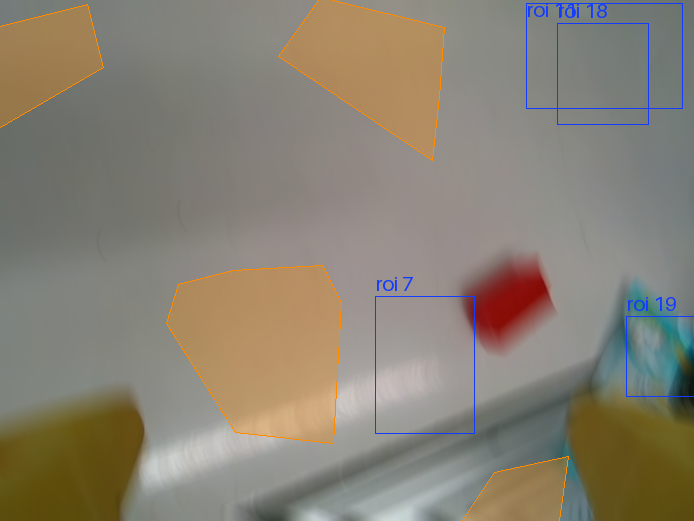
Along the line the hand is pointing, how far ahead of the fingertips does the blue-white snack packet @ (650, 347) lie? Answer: The approach depth from the fingertips to the blue-white snack packet @ (650, 347) is about 25.0 centimeters.
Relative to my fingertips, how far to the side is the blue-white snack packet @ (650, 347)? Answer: In the left-right direction, the blue-white snack packet @ (650, 347) is displaced from the claw by 27.7 centimeters right.
